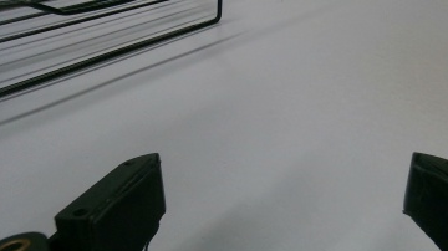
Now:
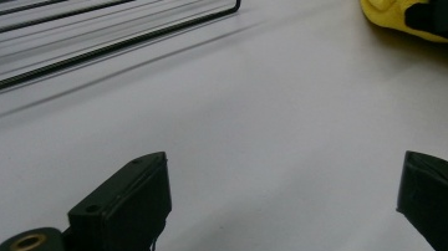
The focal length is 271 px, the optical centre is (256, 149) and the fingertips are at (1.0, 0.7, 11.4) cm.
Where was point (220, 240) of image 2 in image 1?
[216, 245]
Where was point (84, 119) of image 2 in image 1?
[72, 130]
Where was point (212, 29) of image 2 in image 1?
[193, 40]
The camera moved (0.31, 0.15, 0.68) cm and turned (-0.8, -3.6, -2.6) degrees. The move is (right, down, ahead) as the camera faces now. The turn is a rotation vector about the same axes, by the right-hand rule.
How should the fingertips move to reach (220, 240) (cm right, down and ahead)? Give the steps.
Match in image 1: (216, 245)
Lens distortion: small
Corrected for the turn = (216, 245) rotated by (0.8, 3.6, 2.6) degrees = (229, 239)
Disparity in x = 229 - 220 = 9 px, too small to triangulate
Estimated depth ≈ 13.0 cm
Right of the camera = (x - centre x) · depth / focal length = (220 - 256) · 13.0 / 271 = -1.7 cm
Down from the camera = (y - centre y) · depth / focal length = (240 - 149) · 13.0 / 271 = 4.4 cm
Offset = (right, down, depth) - fingertips = (-1.7, 4.4, 13.0) - (1.0, 0.7, 11.4) = (-2.7, 3.7, 1.6) cm
Between the fingers? no
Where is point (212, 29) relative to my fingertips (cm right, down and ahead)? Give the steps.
Match in image 1: (193, 40)
Lens distortion: small
Corrected for the turn = (193, 40) rotated by (0.8, 3.6, 2.6) degrees = (215, 35)
Disparity in y = 35 - 29 = 6 px, too small to triangulate
Estimated depth ≈ 22.9 cm
Right of the camera = (x - centre x) · depth / focal length = (212 - 256) · 22.9 / 271 = -3.7 cm
Down from the camera = (y - centre y) · depth / focal length = (29 - 149) · 22.9 / 271 = -10.1 cm
Offset = (right, down, depth) - fingertips = (-3.7, -10.1, 22.9) - (1.0, 0.7, 11.4) = (-4.7, -10.8, 11.5) cm
Between the fingers? no
